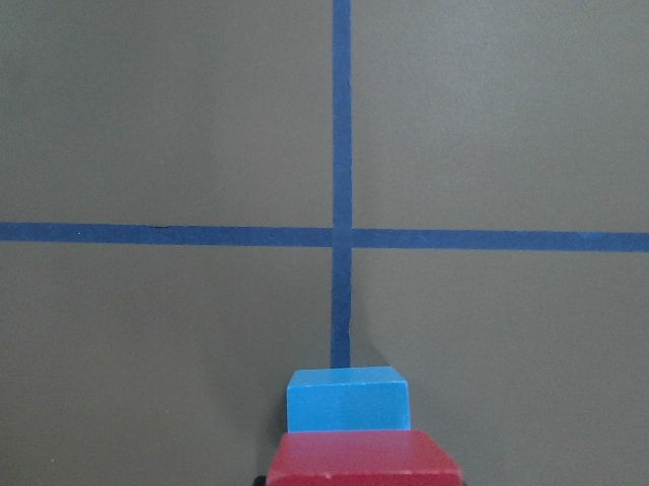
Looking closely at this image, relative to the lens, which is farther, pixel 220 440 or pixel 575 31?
pixel 575 31

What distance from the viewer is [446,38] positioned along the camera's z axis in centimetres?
25.4

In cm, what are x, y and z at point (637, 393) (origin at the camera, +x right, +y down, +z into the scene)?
(15.5, 7.4, 23.2)

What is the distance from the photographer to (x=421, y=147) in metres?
0.25

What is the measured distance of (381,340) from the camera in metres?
0.24

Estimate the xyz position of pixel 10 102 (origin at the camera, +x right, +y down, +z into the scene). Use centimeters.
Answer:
(-17.1, -7.8, 25.5)

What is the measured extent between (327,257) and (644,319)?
0.16m

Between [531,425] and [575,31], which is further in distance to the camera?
[575,31]

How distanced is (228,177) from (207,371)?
3.93 inches

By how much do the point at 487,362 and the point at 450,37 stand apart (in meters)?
0.17

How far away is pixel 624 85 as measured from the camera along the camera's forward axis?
249 millimetres

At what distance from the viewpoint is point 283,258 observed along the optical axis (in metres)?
0.24

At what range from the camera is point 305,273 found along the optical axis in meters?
0.24

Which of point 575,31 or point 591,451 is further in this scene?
point 575,31

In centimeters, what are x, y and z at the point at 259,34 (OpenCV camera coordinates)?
(-3.6, -11.5, 25.6)

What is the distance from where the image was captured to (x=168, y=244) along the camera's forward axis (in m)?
0.24

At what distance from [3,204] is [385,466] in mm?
234

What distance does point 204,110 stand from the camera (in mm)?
252

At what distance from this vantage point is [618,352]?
23.4 centimetres

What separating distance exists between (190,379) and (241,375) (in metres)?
0.03

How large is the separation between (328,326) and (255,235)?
0.197 feet
